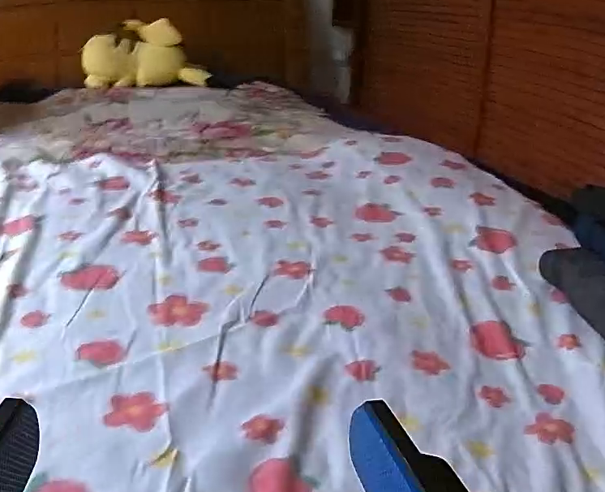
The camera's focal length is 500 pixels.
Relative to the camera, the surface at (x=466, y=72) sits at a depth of 1.40 meters.
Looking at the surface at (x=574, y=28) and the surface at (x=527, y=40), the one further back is the surface at (x=527, y=40).
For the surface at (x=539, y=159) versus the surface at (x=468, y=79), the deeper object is the surface at (x=468, y=79).
